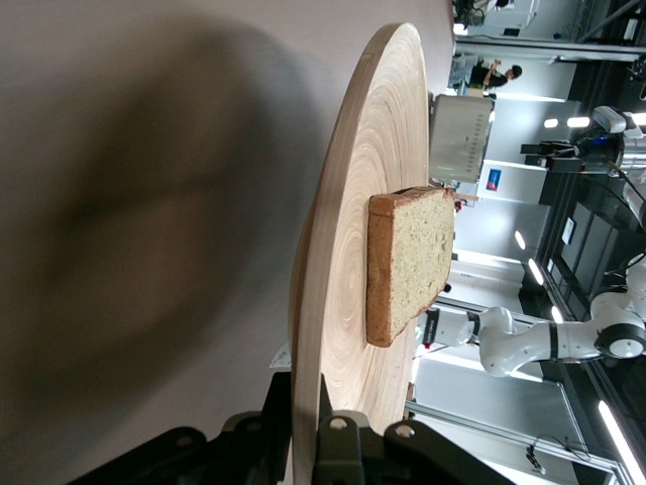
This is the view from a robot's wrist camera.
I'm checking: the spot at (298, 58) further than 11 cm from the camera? yes
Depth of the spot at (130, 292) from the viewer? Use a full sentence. Looking through the camera, the spot at (130, 292) is about 14.8 cm away.
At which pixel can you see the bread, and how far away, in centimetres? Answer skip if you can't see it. (408, 262), 26.4 cm
